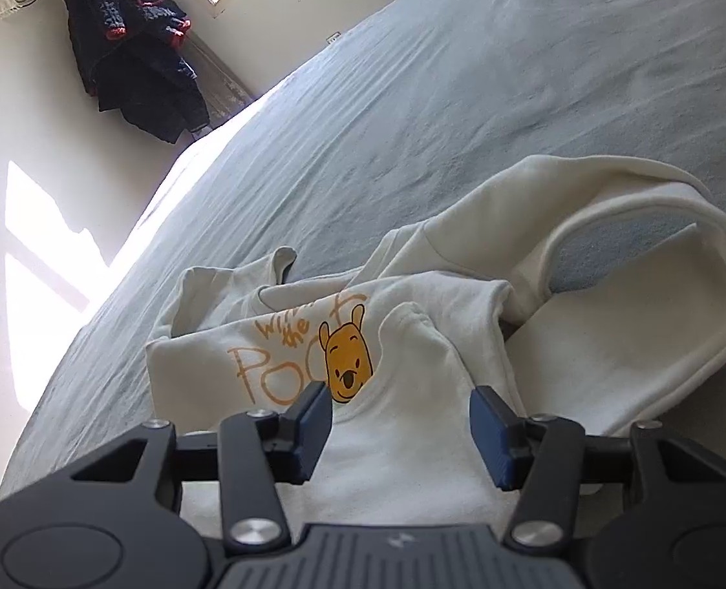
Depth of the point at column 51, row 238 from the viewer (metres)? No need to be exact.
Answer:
That's 1.77 metres.
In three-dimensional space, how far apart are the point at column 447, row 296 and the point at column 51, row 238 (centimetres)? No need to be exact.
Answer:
They're about 211 centimetres apart.
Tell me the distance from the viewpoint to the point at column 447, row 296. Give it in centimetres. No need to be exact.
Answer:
Maybe 22 centimetres.
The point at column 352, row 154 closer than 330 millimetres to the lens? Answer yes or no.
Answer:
no
